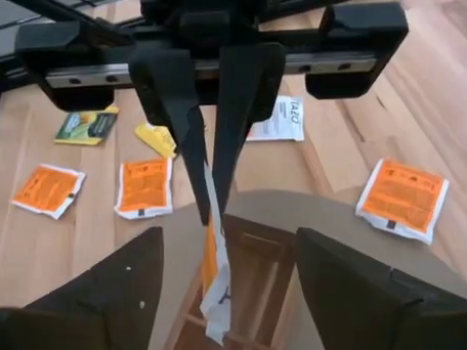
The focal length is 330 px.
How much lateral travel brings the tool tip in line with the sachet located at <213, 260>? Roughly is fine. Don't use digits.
Left by six millimetres

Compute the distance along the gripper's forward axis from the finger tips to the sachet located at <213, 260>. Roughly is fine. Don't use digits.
Fourteen millimetres

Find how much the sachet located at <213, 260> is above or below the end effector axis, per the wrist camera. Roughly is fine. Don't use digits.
Down by seventeen millimetres

